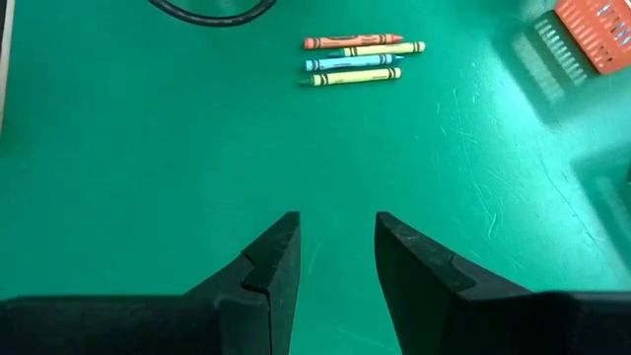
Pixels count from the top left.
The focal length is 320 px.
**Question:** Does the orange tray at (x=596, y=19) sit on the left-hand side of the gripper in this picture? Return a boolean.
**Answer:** false

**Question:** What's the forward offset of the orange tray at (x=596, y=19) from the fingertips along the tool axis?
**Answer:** 10 inches

